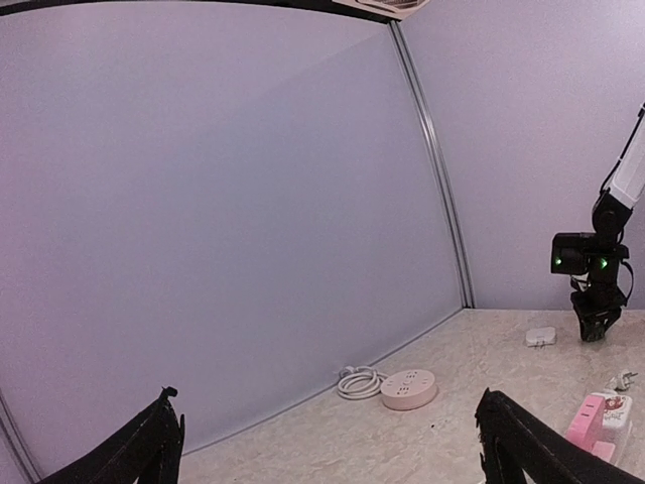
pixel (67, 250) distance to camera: 20 in
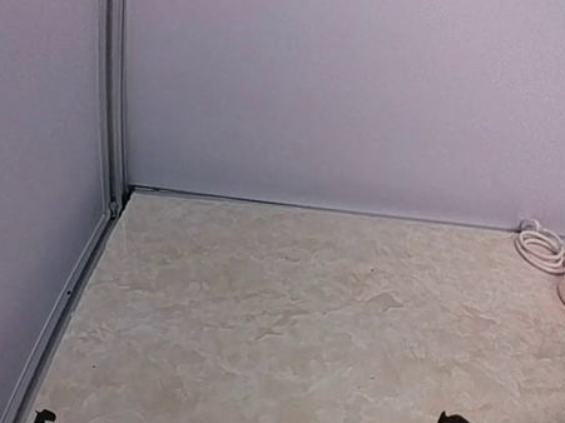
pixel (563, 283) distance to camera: 21 in
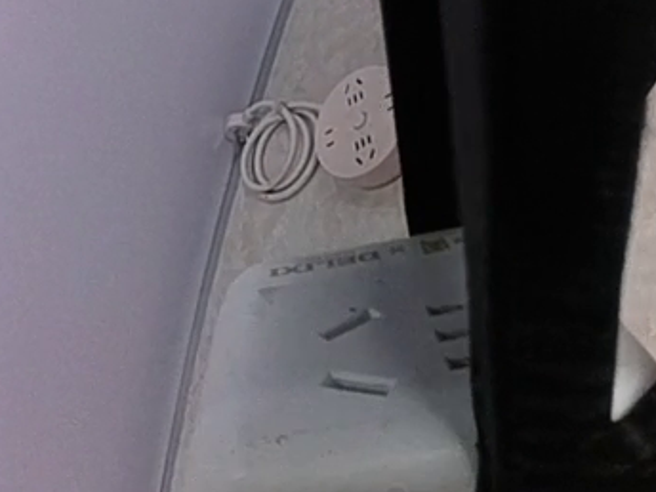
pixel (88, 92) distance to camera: 24 in
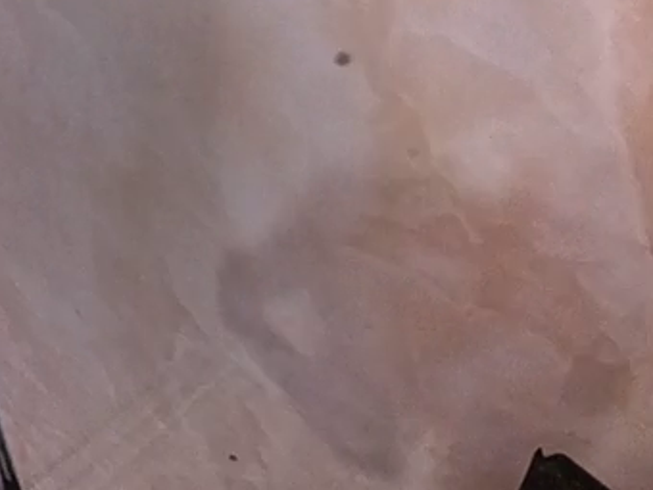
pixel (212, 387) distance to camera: 6 in
